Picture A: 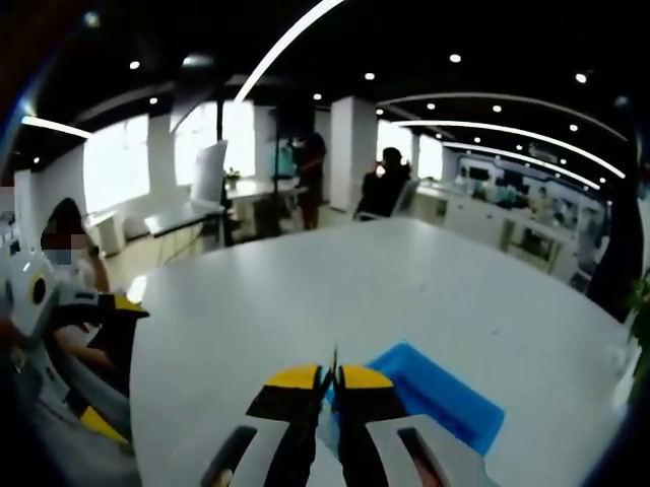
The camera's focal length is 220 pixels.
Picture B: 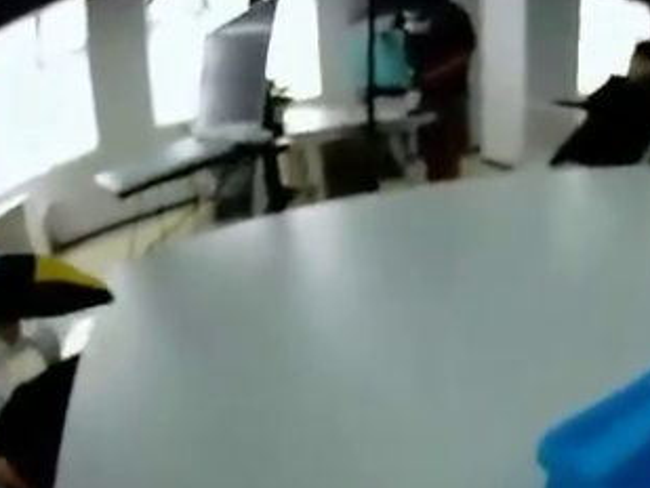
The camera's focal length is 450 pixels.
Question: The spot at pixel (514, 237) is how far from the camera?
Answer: Roughly 0.50m.

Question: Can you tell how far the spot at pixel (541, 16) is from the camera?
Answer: Roughly 3.15m from the viewpoint.

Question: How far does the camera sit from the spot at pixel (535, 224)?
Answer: Maybe 0.53m.

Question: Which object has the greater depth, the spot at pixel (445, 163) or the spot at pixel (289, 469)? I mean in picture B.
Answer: The spot at pixel (445, 163), by depth.

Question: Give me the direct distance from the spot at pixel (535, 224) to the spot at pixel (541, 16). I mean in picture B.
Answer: 3.58m or so.

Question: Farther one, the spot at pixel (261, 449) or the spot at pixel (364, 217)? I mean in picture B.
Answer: The spot at pixel (364, 217) is further away.

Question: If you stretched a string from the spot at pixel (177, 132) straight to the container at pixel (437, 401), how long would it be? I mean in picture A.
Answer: Roughly 4.65m.

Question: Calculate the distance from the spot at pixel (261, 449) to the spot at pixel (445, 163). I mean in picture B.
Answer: That's roughly 2.43m.

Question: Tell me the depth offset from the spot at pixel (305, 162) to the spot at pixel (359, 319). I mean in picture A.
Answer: Approximately -1.87m.

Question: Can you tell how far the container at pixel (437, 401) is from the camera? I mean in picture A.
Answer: Around 0.20m.

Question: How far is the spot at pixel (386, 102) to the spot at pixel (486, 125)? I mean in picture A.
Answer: The distance is about 2.10m.

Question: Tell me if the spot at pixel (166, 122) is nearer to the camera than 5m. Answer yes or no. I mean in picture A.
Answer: Yes.

